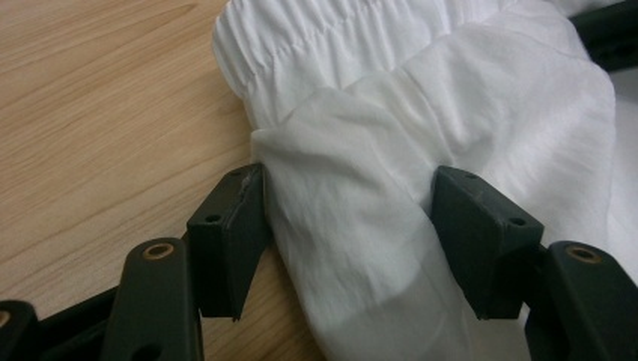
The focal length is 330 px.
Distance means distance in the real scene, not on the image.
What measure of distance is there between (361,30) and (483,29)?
0.050 metres

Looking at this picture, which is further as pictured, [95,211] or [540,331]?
[95,211]

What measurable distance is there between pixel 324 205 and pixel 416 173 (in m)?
0.030

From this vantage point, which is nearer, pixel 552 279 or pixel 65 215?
pixel 552 279

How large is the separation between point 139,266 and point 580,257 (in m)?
0.086

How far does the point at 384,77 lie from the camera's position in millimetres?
107

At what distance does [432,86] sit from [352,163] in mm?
40

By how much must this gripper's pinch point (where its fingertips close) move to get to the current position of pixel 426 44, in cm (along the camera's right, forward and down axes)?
(3.0, 0.6, -5.8)

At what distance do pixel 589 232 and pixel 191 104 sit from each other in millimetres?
143

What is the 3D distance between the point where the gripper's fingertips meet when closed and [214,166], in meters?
0.051

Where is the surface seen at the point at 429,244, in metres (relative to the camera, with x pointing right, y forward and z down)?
(0.030, 0.089, 0.017)

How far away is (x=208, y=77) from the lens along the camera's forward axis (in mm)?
137

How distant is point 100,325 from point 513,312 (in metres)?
0.088

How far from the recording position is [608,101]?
0.121 metres

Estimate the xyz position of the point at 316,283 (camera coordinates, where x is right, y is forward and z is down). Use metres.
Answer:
(-0.001, 0.087, 0.027)

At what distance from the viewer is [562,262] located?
62 mm

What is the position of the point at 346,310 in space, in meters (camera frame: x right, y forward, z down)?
(0.007, 0.084, 0.033)

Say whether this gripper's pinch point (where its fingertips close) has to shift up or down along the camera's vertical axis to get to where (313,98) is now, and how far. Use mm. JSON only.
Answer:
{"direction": "up", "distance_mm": 32}

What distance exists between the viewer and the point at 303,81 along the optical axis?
10.4cm

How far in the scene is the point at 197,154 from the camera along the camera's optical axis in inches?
4.84

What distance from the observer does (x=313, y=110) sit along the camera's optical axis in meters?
0.097

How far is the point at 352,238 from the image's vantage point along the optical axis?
8.6 centimetres

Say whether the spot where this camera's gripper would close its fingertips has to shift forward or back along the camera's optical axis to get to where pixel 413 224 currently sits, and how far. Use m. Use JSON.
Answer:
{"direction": "back", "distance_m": 0.024}

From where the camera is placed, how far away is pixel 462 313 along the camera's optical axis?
0.087m

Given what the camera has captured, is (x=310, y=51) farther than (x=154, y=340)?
Yes
